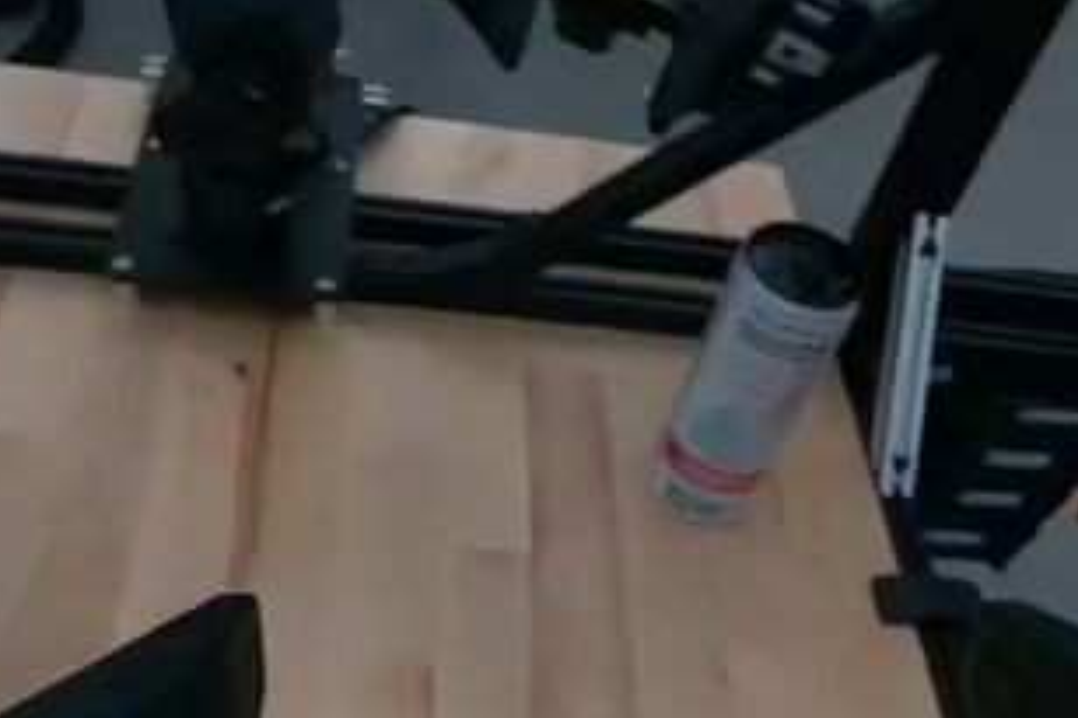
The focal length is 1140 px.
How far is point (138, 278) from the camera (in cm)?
60.1
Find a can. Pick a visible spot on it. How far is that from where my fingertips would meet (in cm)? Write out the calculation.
Where the fingertips would meet: pixel (644, 665), depth ≈ 11.0 cm
Can: pixel (792, 292), depth ≈ 47.8 cm
Ahead = object depth − fingertip depth = 47.8 − 11.0 = 36.8 cm
Right of the fingertips ≈ 9.7 cm
Down from the fingertips ≈ -9.3 cm
Distance = √(ahead² + right² + down²) = √(36.8² + 9.7² + (-9.3)²) = 39.2 cm
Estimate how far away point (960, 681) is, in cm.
56.0
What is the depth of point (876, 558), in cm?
60.0
